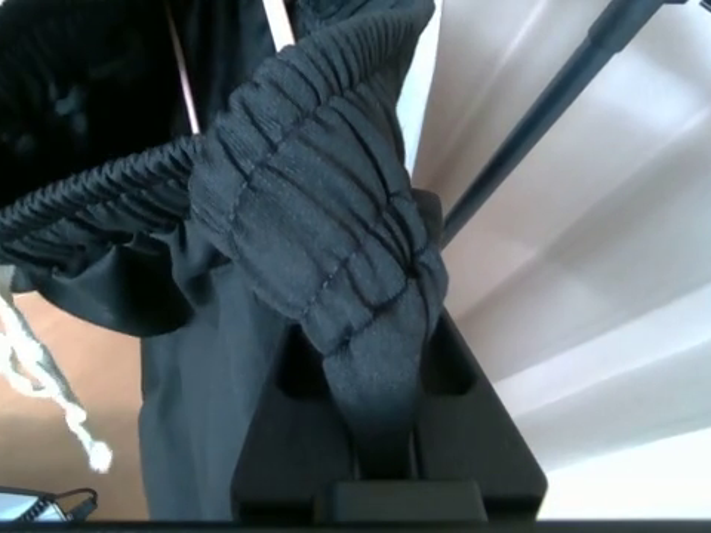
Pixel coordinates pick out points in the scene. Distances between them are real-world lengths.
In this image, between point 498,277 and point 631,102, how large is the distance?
0.374m

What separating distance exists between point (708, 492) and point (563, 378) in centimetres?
23.7

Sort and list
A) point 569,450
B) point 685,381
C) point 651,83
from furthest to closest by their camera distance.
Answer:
point 569,450, point 685,381, point 651,83

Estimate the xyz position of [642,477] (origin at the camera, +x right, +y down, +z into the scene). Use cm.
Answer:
(45.7, 33.9, 79.2)

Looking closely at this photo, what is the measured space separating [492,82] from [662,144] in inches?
8.75

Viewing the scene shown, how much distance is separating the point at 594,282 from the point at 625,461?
0.350 m

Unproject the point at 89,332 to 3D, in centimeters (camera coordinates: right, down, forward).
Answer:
(-67.2, 16.6, 114.3)

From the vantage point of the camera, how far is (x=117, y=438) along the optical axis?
1065mm

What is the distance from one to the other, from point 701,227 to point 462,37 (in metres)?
0.348

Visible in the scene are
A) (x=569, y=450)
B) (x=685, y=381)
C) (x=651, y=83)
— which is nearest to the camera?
(x=651, y=83)

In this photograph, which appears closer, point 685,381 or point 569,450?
point 685,381

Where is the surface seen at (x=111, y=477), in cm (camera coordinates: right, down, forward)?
(-54.7, 47.3, 101.6)

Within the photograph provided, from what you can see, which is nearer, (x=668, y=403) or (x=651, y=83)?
(x=651, y=83)

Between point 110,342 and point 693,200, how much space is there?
46.96 inches

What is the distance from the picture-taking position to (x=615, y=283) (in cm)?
63.3

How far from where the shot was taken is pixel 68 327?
1121 millimetres

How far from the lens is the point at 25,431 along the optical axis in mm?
1003

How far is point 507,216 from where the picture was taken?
2.303ft

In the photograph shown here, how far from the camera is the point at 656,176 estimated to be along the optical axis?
0.540 m

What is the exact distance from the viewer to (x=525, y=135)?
0.337 m

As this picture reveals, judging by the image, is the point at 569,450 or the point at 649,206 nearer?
the point at 649,206

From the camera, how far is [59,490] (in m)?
0.964

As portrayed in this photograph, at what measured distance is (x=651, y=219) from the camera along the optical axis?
1.844ft
